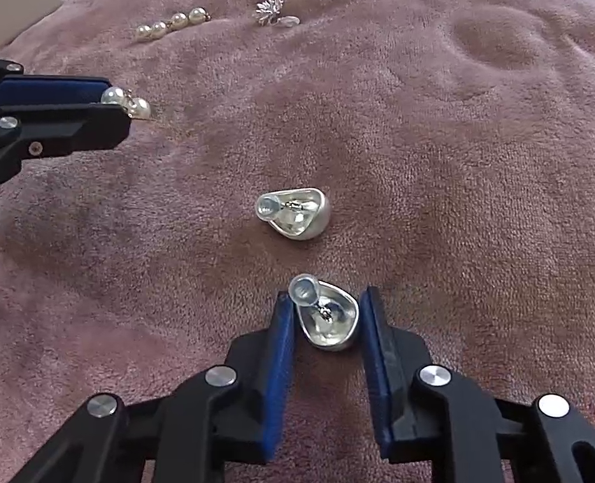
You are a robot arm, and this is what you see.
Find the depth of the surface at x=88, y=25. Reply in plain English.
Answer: Estimated at 25.2 centimetres.
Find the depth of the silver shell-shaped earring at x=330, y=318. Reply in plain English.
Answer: Estimated at 11.6 centimetres.
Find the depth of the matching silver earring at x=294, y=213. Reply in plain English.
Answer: Estimated at 13.3 centimetres.
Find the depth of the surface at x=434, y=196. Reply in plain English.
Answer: Estimated at 13.1 centimetres.
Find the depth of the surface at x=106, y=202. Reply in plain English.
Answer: Estimated at 15.7 centimetres.
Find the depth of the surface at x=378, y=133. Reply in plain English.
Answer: Estimated at 14.8 centimetres.
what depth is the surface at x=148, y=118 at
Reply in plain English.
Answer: Approximately 17.7 centimetres.
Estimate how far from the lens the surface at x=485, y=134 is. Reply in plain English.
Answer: It's 13.8 centimetres away.
